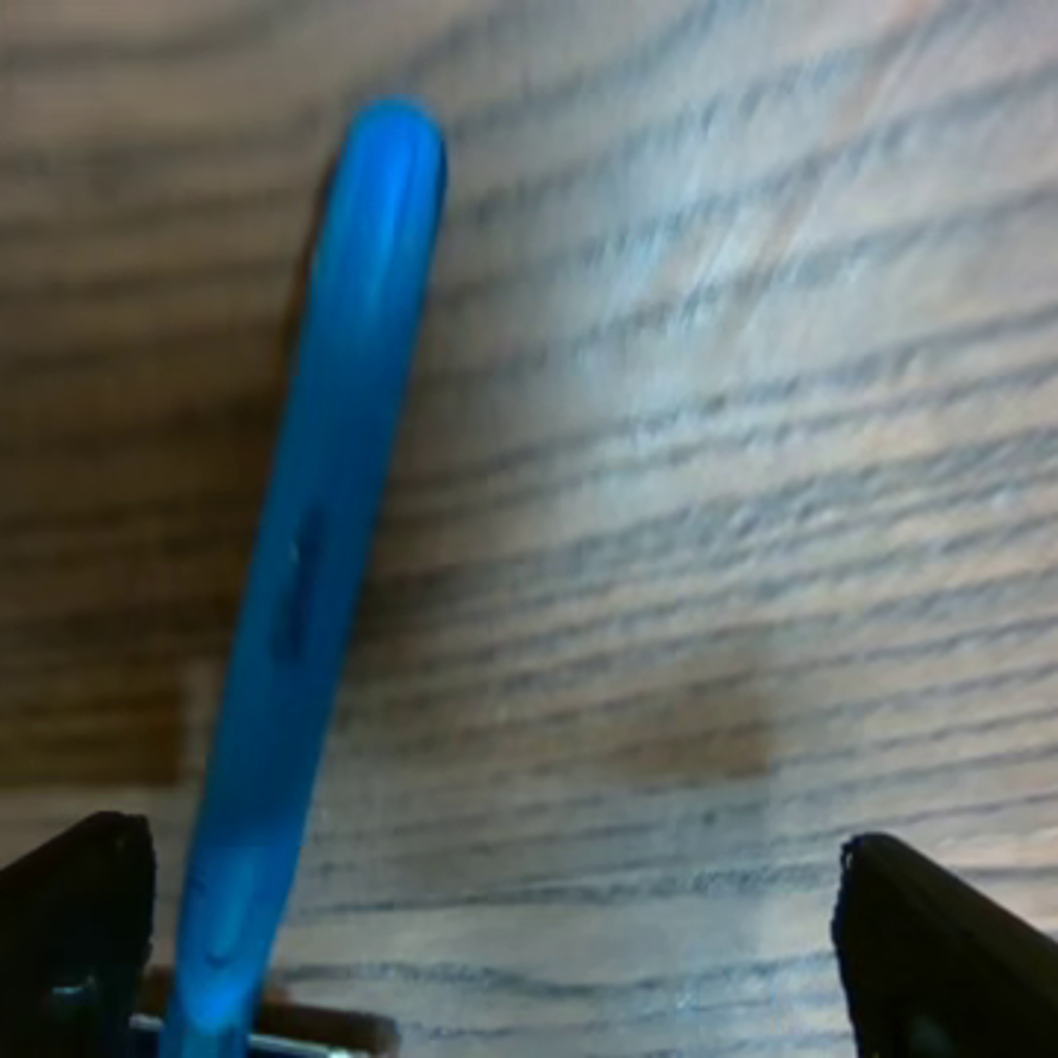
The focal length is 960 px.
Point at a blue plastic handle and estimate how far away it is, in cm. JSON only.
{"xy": [392, 171], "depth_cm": 9.1}
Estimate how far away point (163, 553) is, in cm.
10.6
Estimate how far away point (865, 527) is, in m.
0.110
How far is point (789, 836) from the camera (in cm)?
11.6
